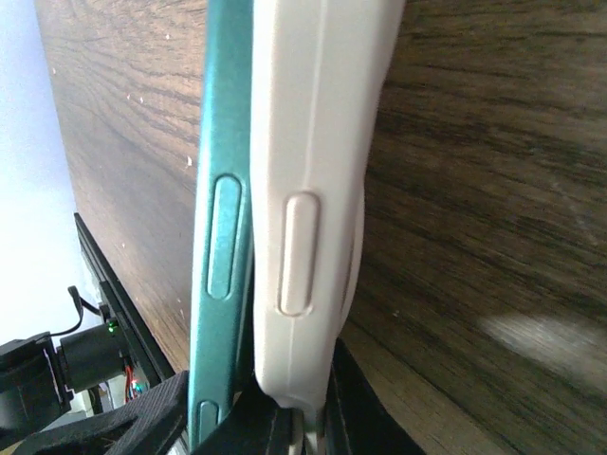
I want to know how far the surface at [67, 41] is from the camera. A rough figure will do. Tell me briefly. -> Depth: 34 centimetres.
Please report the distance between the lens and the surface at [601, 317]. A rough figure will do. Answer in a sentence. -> It's roughly 6 centimetres from the lens.
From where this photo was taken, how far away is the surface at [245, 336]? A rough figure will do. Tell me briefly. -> Depth: 6 centimetres.
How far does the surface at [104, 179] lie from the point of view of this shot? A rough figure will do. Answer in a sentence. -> Its depth is about 36 centimetres.
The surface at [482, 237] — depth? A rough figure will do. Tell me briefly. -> 7 centimetres.
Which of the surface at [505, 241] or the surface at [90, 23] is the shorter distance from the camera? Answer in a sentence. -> The surface at [505, 241] is nearer the lens.
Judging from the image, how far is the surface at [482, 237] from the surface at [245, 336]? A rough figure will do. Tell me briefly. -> Around 5 centimetres.
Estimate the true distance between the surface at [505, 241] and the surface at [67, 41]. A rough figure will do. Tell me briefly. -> Looks like 42 centimetres.
